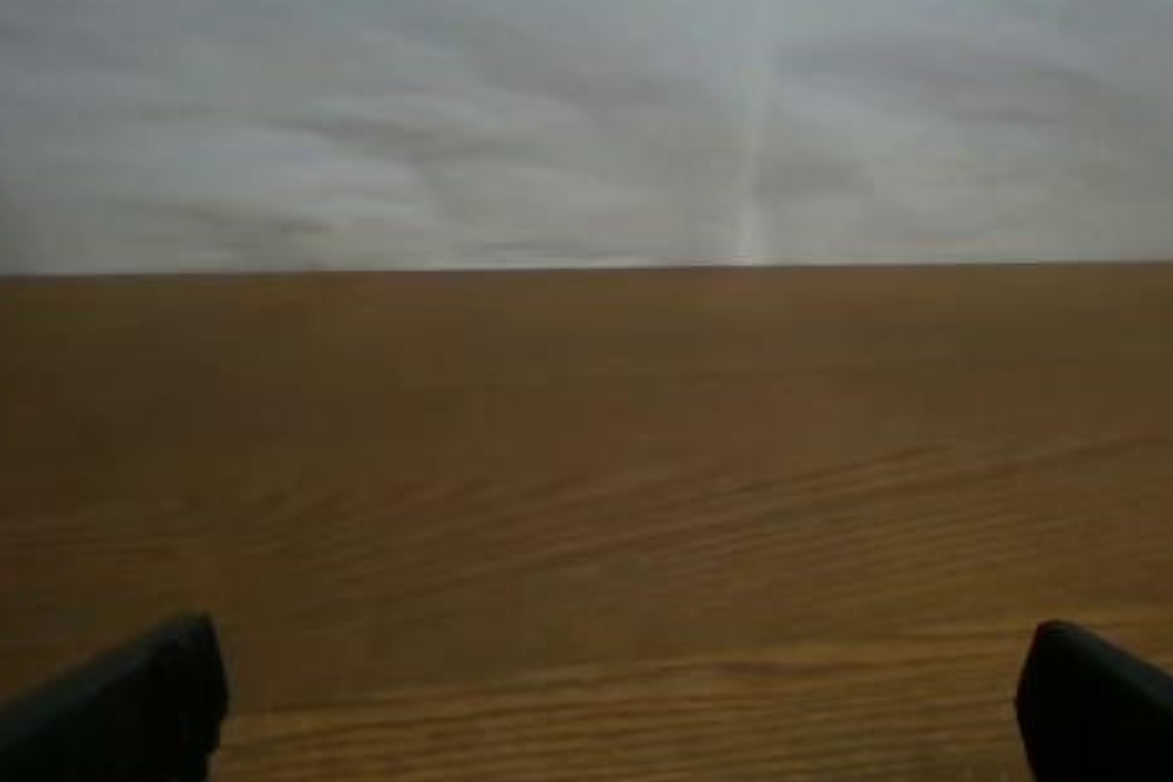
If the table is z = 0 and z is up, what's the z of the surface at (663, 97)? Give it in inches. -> Approximately 5.3 in
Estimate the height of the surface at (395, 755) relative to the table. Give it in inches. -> Approximately 0.0 in
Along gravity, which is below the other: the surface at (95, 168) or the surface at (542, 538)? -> The surface at (542, 538)
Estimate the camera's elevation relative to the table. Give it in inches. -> Approximately 10.1 in
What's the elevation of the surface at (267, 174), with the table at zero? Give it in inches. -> Approximately 2.9 in
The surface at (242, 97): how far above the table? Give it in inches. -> Approximately 5.0 in
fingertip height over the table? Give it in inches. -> Approximately 7.0 in
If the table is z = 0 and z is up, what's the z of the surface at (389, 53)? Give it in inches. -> Approximately 6.2 in
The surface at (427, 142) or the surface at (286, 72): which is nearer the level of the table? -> The surface at (427, 142)
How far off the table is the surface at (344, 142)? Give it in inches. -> Approximately 3.8 in
